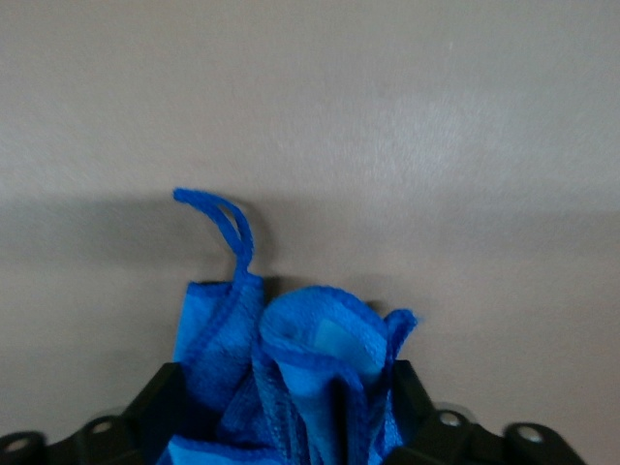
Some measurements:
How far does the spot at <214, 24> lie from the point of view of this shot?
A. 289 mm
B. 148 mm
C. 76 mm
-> B.
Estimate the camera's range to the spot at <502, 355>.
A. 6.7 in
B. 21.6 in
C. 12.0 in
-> A.
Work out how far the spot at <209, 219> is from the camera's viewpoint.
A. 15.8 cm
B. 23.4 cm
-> A.
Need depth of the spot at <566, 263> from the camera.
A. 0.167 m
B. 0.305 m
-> A.
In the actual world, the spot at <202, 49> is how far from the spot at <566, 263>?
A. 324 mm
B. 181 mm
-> B.
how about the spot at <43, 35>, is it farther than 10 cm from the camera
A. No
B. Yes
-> B.
